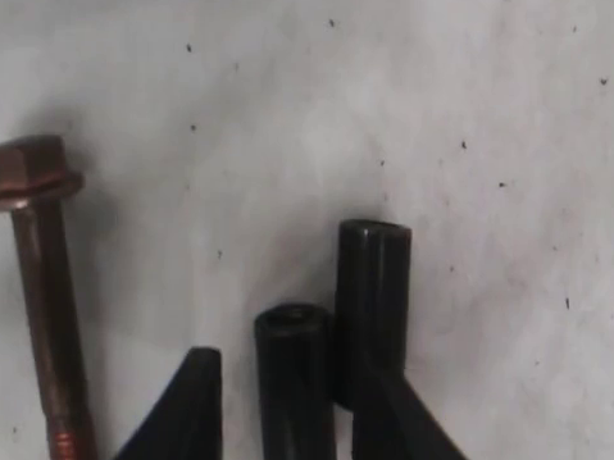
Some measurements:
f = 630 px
Pick the farther one: the smooth black tubular sleeve at (295,440) or the point at (12,27).

It's the smooth black tubular sleeve at (295,440).

Does the camera see the point at (187,397) from a shorter distance than the coppery flanged loose bolt at (44,301)? Reply YES or NO.

YES

I'd like to know the distance between the coppery flanged loose bolt at (44,301) and the point at (12,27).

Roughly 5.2 centimetres.

The point at (435,276) and the smooth black tubular sleeve at (295,440): distance?

Roughly 5.0 centimetres.

Which is nearest the camera out of the point at (142,276) and the point at (462,324)?

The point at (142,276) is the nearer one.

camera to the point at (45,304) distance pls

Looks like 11.9 centimetres.

